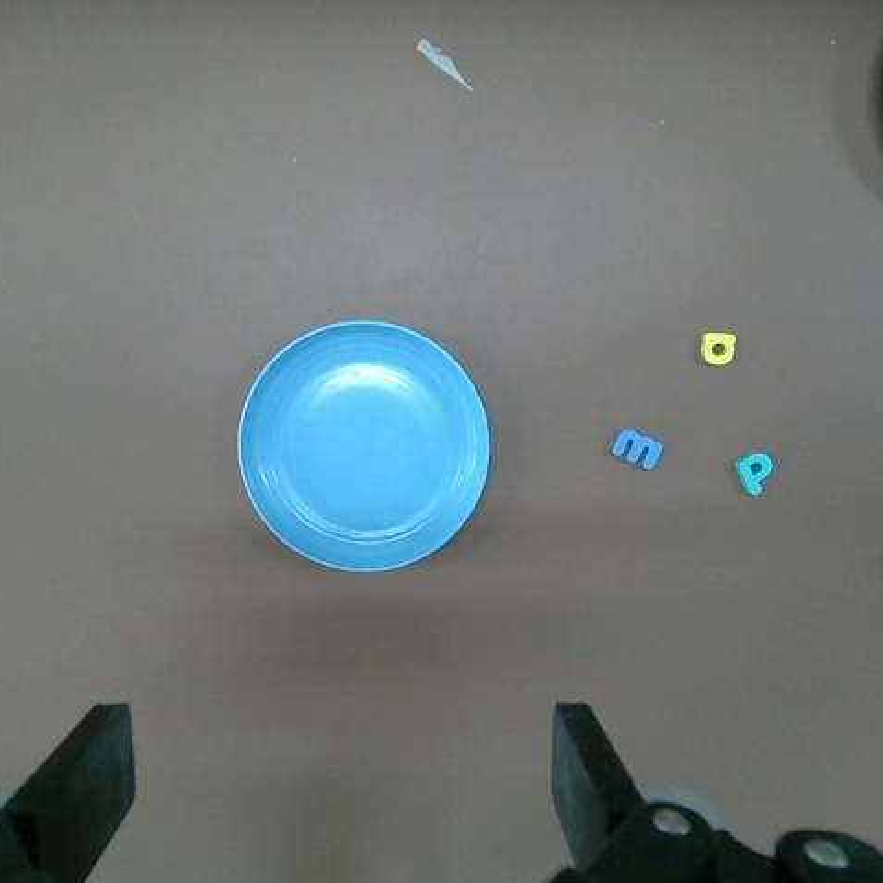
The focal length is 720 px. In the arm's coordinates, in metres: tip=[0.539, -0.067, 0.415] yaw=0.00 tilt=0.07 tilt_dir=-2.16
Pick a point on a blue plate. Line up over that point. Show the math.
Blue plate: at (361, 433)
Where the gripper would land: (398, 450)
Error right in the picture ≈ -0.029 m
Error up in the picture ≈ 0.015 m
Picture right, in the arm's axes = (cos(yaw), sin(yaw)) = (cos(0.00), sin(0.00)) = (1.000, 0.000)
Picture up, in the arm's axes = (-sin(yaw), cos(yaw)) = (0.000, 1.000)
Move = error right * picture right + error up * picture up = -0.029 * (1.000, 0.000) + 0.015 * (0.000, 1.000) = (-0.029, 0.015) m
New position = tip + move = (0.539, -0.067) + (-0.029, 0.015) = (0.510, -0.052) m
Distance to move = sqrt((-0.029)^2 + 0.015^2) = 0.033 m
Lined up to begin with (within 0.02 m)? 0.033 >= 0.02, so no
